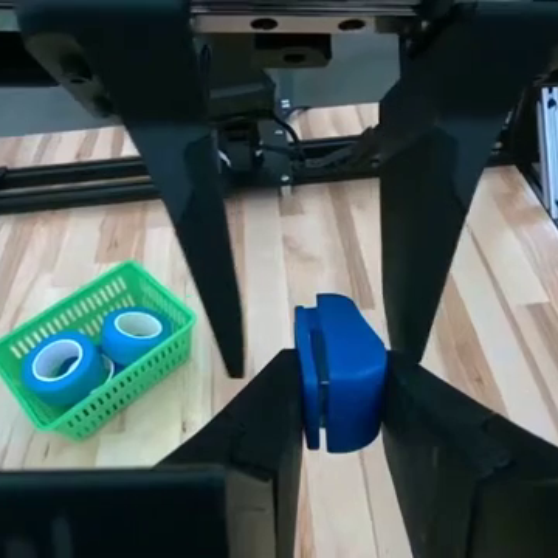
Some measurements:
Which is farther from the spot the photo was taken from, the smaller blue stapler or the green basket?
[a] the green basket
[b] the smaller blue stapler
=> [a] the green basket
